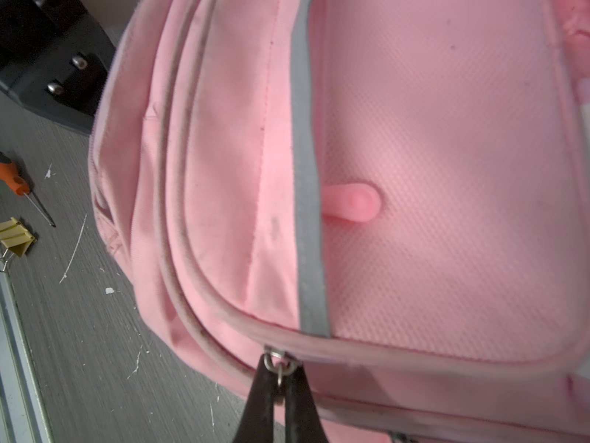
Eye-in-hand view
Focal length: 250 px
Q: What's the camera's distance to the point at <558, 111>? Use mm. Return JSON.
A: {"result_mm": 100}
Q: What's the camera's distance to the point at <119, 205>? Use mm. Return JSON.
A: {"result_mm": 118}
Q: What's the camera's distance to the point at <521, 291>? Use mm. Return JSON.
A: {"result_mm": 79}
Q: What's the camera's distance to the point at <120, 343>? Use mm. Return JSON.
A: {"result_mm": 245}
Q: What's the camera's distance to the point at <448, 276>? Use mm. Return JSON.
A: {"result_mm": 80}
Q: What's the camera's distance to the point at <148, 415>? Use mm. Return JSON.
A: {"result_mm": 224}
